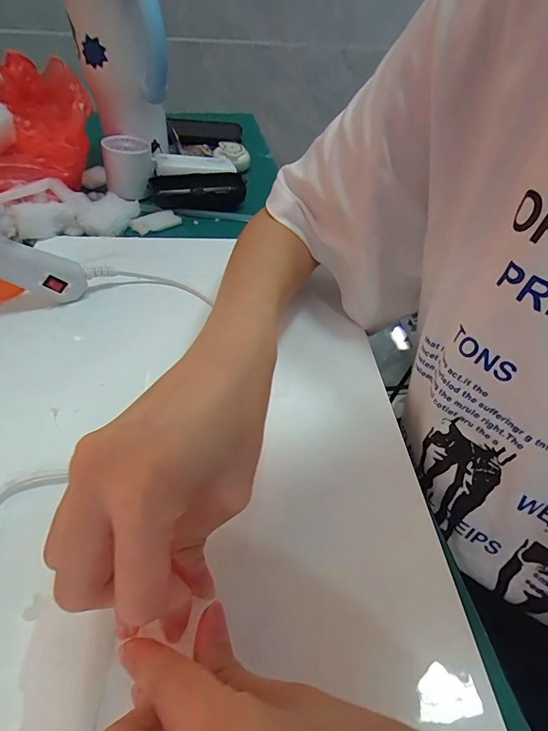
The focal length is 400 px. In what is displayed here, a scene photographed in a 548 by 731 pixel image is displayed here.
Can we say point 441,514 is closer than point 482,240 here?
No

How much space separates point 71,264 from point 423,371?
281 mm

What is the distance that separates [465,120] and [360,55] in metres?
1.121

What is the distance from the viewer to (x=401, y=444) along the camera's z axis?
0.262 m

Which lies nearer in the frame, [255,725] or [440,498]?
[255,725]

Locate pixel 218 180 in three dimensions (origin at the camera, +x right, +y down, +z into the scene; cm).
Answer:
(-6.7, -22.5, 48.4)

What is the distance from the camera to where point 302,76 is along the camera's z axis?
102.0cm

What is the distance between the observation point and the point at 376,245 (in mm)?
264

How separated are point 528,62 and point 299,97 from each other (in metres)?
1.067

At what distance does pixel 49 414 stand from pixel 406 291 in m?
0.264

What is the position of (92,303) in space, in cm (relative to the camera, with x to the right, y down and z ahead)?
(-15.3, -5.2, 33.5)

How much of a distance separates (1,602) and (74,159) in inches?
15.83

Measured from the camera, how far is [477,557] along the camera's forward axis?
25.3cm

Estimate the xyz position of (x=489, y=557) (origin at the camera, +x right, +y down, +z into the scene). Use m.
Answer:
(0.135, 0.120, 0.250)

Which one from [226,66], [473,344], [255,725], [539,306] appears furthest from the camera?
[226,66]

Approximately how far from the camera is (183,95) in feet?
2.988

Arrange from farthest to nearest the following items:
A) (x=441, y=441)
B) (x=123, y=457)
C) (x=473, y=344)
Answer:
(x=441, y=441), (x=473, y=344), (x=123, y=457)

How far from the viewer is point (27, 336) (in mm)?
301

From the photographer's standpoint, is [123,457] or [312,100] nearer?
[123,457]

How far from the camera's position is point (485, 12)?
0.557ft

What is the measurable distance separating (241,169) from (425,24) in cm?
38.2

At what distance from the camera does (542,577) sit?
23.8cm

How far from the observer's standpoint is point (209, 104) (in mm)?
1035
